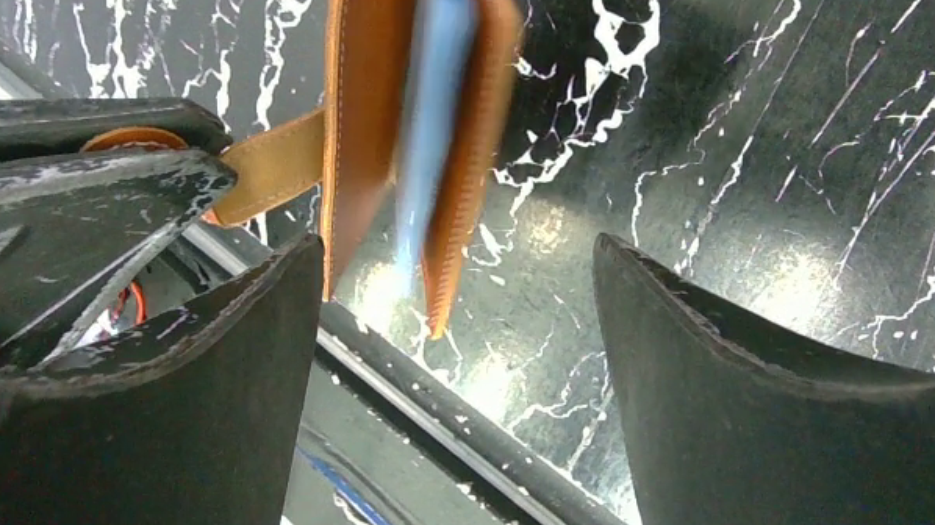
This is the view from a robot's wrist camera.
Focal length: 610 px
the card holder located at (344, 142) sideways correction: Left 2.8 centimeters.
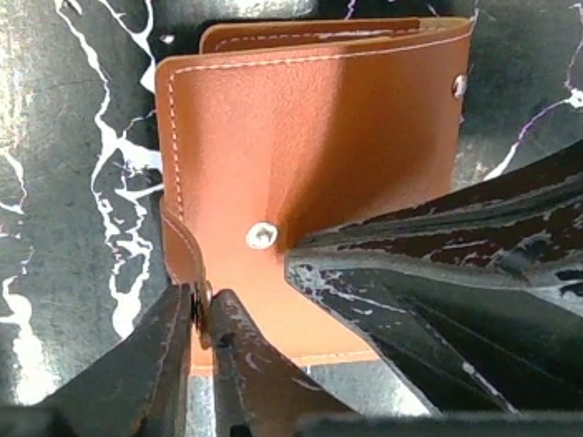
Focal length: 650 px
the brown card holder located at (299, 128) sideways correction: Right 2.5 centimeters.
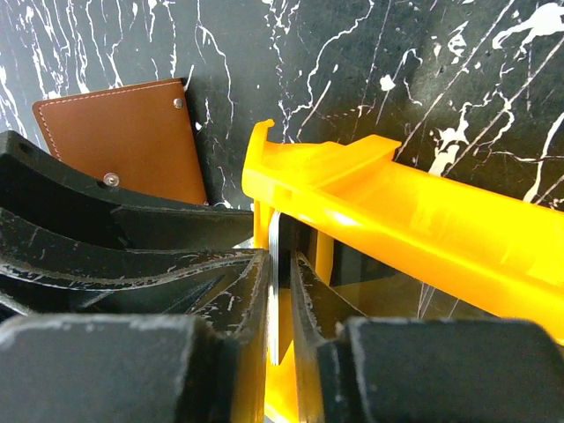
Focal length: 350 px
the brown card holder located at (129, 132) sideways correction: Left 9.5 centimeters.
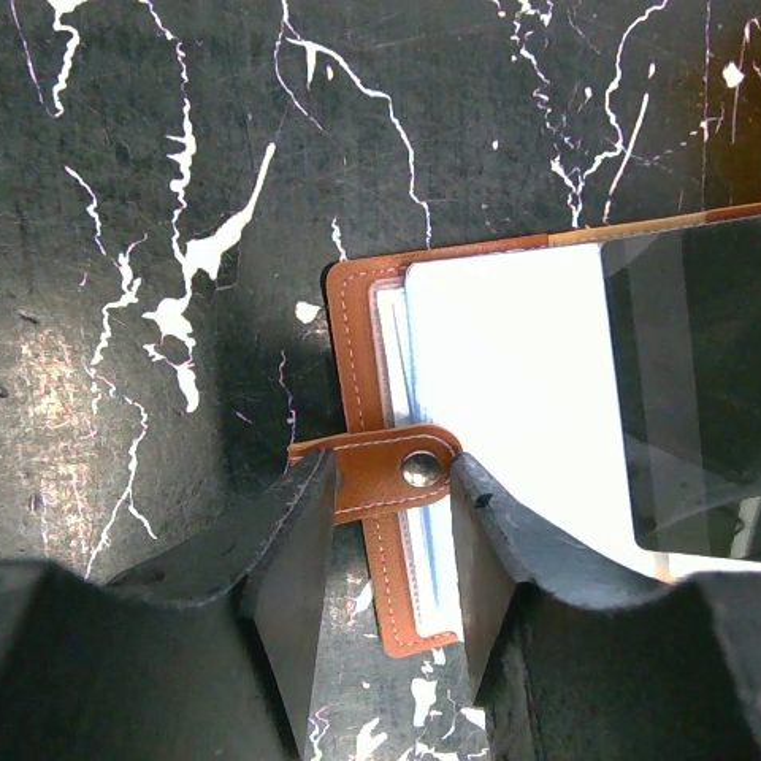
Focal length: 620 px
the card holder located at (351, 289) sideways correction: Left 0.9 centimeters.
